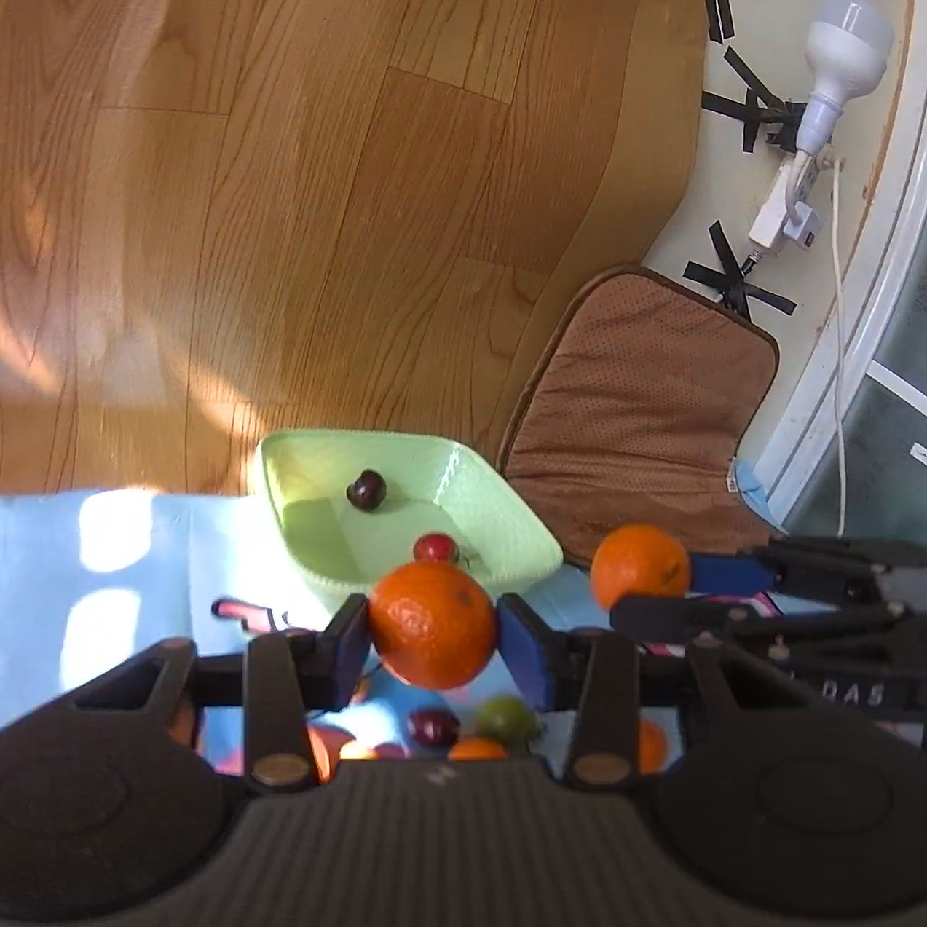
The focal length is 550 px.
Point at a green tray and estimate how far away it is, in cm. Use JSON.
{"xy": [442, 488], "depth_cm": 44.1}
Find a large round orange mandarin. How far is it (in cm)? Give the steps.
Pixel: (434, 622)
Edges: (432, 562), (432, 689)
Size in the image = 689 - 562 = 127 px
Actual size ≈ 3.5 cm
Distance = focal length × actual size / size in the image = 550 × 3.5 / 127 = 15.2 cm
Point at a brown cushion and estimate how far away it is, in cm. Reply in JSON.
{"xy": [640, 399], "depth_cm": 52.3}
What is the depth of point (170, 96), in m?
0.240
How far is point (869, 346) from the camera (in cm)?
56.2
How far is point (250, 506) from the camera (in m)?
0.370
